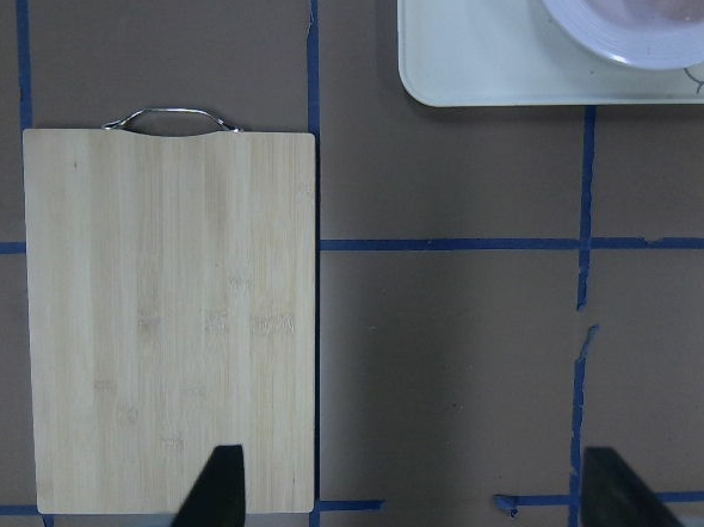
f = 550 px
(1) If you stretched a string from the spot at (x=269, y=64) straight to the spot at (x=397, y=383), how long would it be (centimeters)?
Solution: Around 29.7 cm
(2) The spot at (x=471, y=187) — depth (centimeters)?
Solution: Around 48.0 cm
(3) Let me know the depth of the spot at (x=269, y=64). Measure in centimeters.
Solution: Around 47.0 cm
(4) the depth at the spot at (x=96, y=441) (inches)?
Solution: Around 19.0 in
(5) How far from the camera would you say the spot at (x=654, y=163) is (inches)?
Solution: Around 19.0 in
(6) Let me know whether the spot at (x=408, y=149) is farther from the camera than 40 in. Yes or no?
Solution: No
